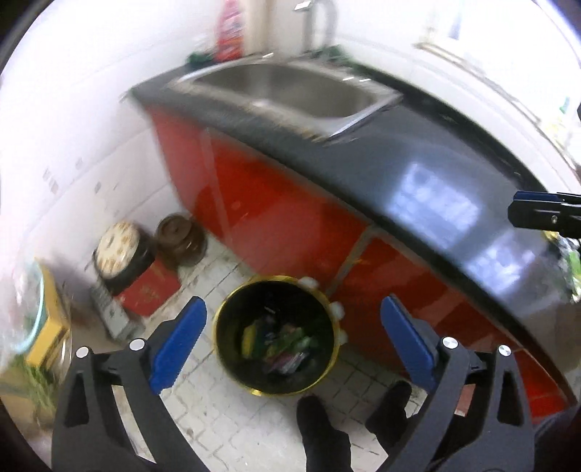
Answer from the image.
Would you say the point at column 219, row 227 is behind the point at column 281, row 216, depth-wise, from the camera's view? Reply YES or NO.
YES.
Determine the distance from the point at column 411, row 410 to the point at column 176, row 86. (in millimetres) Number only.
1406
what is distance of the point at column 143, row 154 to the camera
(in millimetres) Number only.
673
